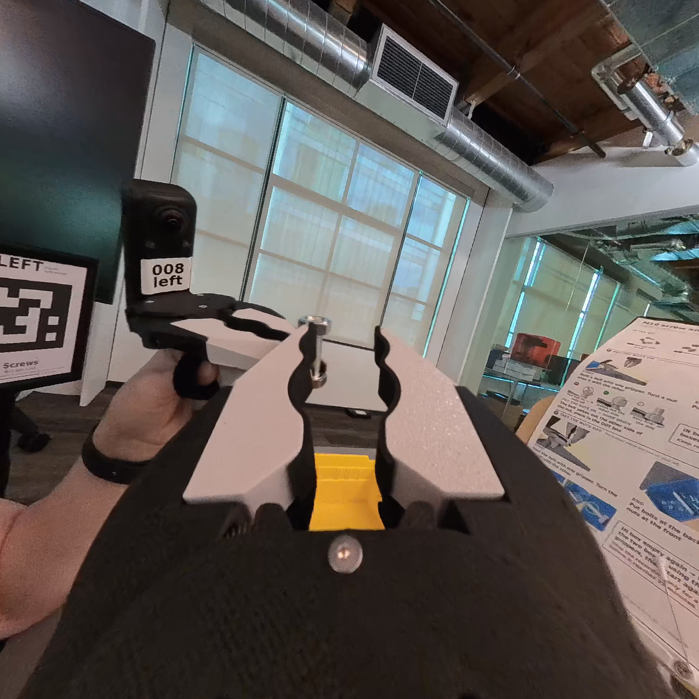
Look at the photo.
Depth comparison of point (x=284, y=26) and the framed card located at (x=38, y=317): the farther is point (x=284, y=26).
Seen from the camera, of the dark wristband located at (x=109, y=467) and the yellow bin located at (x=346, y=492) the further one is the yellow bin.
In terms of distance to the camera, between point (x=659, y=270) and point (x=508, y=10) the larger belongs to point (x=659, y=270).
